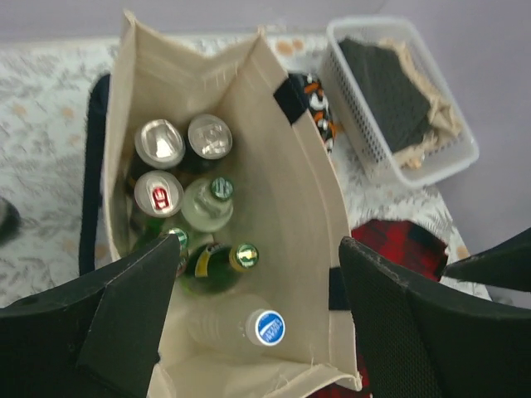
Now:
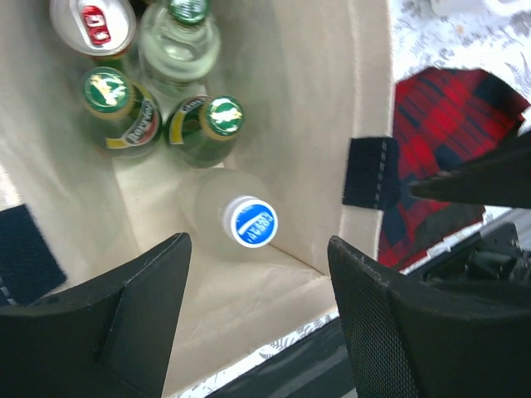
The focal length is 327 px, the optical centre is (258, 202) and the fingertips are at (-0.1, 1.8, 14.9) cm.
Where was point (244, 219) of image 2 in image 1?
[263, 323]
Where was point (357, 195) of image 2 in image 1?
[338, 302]
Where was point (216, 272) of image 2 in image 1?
[236, 373]
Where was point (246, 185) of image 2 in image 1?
[258, 303]
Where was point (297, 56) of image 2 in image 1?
[288, 217]
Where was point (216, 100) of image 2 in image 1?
[241, 245]
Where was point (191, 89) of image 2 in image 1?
[206, 236]
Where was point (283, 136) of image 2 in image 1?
[279, 269]
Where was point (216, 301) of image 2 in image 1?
[243, 390]
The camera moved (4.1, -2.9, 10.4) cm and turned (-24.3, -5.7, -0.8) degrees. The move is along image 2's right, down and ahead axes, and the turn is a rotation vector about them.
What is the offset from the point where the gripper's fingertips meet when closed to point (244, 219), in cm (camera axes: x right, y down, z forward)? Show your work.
Same point in image 1: (263, 323)
Lens distortion: small
With the camera's turn undone = (263, 323) rotated by (24.3, 5.7, 0.8) degrees = (294, 180)
Parallax in x = 294 - 244 = 50 px
Pixels from centre = 294 - 258 = 36 px
Depth = (focal length · move right - pixels from centre · move ahead) / parallax = (327 · 4.1 - 36 · 10.4) / 50 = (1340.7 - 374.4) / 50 = 966.3 / 50 = 19.3 cm
Right of the camera = (x - centre x) · depth / focal length = (244 - 258) · 19.3 / 327 = -0.8 cm
Down from the camera = (y - centre y) · depth / focal length = (219 - 202) · 19.3 / 327 = 1.0 cm
Offset = (right, down, depth) - fingertips = (-0.8, 1.0, 19.3) - (-0.1, 1.8, 14.9) = (-0.7, -0.8, 4.4) cm
Between the fingers? no
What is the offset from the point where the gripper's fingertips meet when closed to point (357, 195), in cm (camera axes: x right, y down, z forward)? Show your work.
Same point in image 1: (338, 302)
Lens distortion: small, but the shift is too small to rely on once the turn is undone
Estimated depth ≈ 17.6 cm
Right of the camera = (x - centre x) · depth / focal length = (357 - 258) · 17.6 / 327 = 5.3 cm
Down from the camera = (y - centre y) · depth / focal length = (195 - 202) · 17.6 / 327 = -0.4 cm
Offset = (right, down, depth) - fingertips = (5.3, -0.4, 17.6) - (-0.1, 1.8, 14.9) = (5.4, -2.2, 2.7) cm
Between the fingers? no
